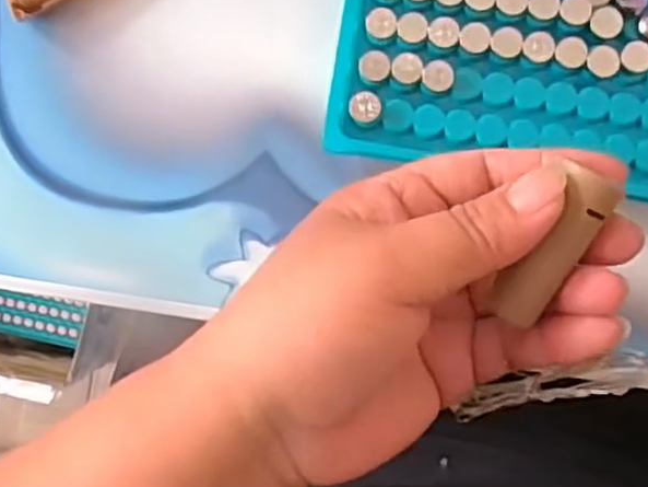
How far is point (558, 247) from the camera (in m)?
0.21
